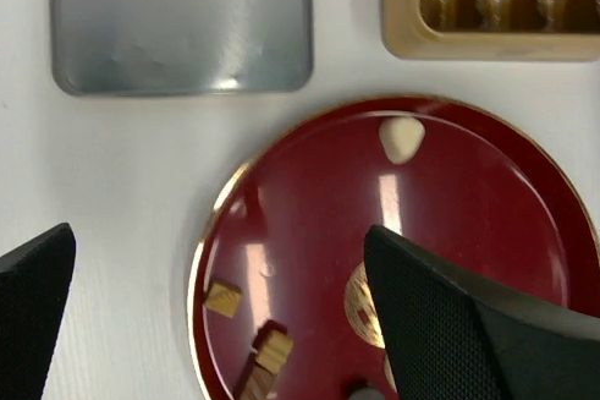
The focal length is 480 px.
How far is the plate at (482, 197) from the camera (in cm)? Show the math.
Actual size ≈ 29.1 cm
Edge pixels: (199, 379), (548, 158)
Size in the image = √((548 − 199)² + (379 − 158)²) = 413 px
Depth = focal length × actual size / size in the image = 480 × 29.1 / 413 = 33.8 cm
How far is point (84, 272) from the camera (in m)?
0.35
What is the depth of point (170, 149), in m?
0.35
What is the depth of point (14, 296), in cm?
10.7
